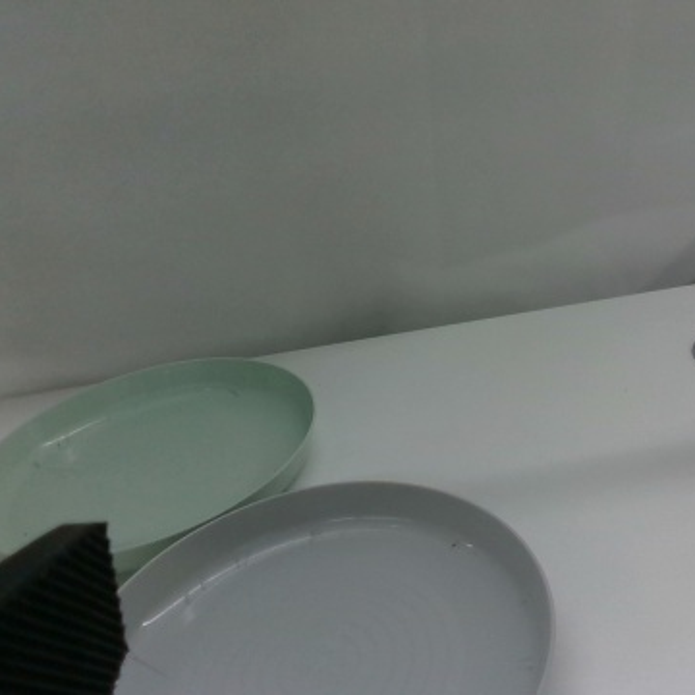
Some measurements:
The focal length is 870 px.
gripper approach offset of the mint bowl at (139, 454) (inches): 14.1
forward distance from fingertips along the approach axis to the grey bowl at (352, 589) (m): 0.214
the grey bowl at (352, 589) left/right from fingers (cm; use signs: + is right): -4.0
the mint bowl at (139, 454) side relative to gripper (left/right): left
